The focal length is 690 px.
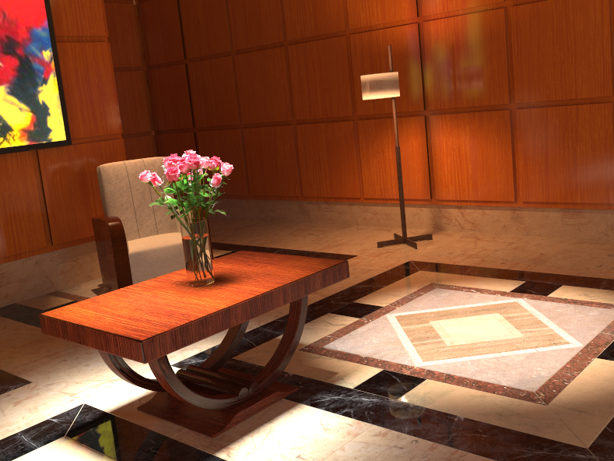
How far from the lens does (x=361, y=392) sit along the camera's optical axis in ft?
10.0

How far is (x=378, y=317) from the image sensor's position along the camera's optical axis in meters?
4.05

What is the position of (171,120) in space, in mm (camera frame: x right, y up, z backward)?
(-1660, 1351, -8428)

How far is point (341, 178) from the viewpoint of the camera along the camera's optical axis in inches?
270

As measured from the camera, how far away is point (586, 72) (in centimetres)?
509

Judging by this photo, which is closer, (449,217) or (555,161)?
(555,161)

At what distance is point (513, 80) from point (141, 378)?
12.8ft

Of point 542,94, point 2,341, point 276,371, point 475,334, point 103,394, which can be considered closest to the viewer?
point 276,371

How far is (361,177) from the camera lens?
22.0 feet

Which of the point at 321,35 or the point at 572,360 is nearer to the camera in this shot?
the point at 572,360

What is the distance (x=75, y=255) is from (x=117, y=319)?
3144mm

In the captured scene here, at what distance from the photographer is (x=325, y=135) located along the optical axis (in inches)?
270

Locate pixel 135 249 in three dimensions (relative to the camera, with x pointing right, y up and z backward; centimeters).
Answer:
(-123, -14, -495)

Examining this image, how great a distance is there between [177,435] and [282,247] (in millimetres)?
3494

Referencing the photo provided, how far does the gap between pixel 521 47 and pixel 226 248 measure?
10.2 feet

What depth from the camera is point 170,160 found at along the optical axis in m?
2.96

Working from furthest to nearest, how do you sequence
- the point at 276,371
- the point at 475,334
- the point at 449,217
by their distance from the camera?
the point at 449,217 → the point at 475,334 → the point at 276,371

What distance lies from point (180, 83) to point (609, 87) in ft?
16.2

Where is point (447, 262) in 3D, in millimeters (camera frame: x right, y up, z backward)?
(1038, -239, -5113)

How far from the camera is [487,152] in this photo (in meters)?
5.75

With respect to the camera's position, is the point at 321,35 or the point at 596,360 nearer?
the point at 596,360

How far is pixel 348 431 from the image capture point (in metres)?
2.72

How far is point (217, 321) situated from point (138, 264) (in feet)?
8.08
